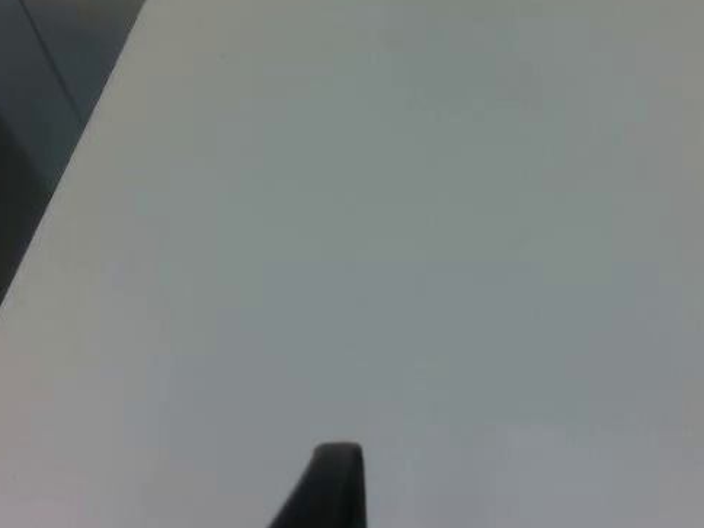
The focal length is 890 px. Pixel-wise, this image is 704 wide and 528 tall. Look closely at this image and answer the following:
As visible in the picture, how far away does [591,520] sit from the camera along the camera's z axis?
39.8 cm

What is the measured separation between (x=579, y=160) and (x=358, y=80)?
0.168m

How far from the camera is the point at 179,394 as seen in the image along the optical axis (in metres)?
0.466

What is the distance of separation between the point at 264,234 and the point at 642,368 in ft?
0.750

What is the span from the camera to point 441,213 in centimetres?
53.0

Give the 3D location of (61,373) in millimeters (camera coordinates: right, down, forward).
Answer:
(-154, 58, 484)

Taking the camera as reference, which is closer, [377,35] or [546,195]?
[546,195]

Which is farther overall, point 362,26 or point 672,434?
point 362,26

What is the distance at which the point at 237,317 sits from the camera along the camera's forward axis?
1.626ft

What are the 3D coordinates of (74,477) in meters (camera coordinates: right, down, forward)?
(-0.134, 0.103, 0.441)

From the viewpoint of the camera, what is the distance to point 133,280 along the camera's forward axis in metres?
0.522

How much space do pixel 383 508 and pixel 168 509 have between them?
101 millimetres

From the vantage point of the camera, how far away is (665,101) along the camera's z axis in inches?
22.50

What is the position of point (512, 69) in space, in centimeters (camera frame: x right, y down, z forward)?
(11.1, -13.4, 61.1)

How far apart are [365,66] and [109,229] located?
8.36 inches

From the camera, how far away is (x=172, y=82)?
2.109ft

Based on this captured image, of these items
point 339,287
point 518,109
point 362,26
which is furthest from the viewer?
point 362,26

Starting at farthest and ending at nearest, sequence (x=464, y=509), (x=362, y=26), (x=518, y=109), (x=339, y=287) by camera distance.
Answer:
(x=362, y=26)
(x=518, y=109)
(x=339, y=287)
(x=464, y=509)

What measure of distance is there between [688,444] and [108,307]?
12.42 inches

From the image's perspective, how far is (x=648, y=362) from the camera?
1.466 feet

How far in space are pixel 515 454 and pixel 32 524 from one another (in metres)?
0.229

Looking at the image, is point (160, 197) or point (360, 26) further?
point (360, 26)

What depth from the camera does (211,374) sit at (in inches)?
18.61
